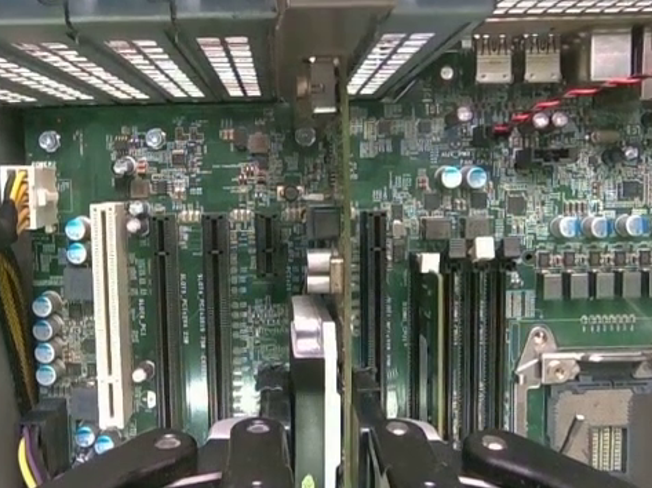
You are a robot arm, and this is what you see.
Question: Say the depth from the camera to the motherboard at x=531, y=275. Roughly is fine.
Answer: 21 cm.

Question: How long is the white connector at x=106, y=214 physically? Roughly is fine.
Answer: 9 cm.

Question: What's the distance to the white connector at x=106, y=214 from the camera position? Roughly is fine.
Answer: 20 cm.

